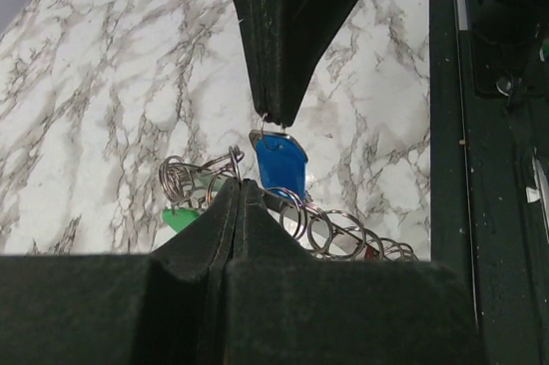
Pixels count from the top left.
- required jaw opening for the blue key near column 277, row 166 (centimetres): 2.0
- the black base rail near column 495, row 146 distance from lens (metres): 0.406
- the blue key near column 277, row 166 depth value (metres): 0.156
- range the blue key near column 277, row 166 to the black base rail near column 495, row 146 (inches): 13.7
